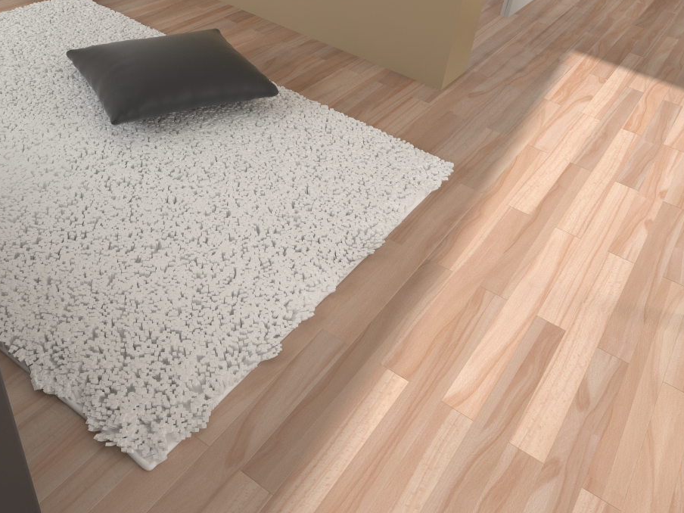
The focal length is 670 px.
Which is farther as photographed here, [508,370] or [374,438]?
[508,370]

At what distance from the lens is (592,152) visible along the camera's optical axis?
253 cm

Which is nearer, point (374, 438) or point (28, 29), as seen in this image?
point (374, 438)

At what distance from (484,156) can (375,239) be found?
69cm

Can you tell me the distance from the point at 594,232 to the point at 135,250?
4.65 feet

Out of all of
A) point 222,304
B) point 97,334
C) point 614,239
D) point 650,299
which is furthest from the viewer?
point 614,239

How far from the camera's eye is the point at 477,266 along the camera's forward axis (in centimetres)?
197

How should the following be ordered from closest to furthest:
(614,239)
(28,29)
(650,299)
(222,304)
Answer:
(222,304), (650,299), (614,239), (28,29)

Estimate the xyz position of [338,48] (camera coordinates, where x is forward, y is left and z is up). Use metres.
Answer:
(2.93, 0.02, 0.94)

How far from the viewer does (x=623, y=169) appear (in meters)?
2.47

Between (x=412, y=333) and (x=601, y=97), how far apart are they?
5.71 ft

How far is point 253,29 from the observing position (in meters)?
2.98

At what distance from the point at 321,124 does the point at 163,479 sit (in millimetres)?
1373

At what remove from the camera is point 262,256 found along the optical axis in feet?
6.06

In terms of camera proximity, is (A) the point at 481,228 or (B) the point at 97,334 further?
(A) the point at 481,228

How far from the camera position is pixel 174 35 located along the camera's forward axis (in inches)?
95.0

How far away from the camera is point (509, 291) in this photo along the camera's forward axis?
6.27ft

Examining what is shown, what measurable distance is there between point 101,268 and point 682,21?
11.7 feet

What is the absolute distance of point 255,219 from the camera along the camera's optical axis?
6.41ft

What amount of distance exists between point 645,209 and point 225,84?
4.94ft

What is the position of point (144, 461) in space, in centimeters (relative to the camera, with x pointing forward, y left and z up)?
(140, 40, -41)

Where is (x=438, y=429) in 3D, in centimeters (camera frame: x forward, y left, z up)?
(156, -22, -39)

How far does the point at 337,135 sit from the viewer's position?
2.34m
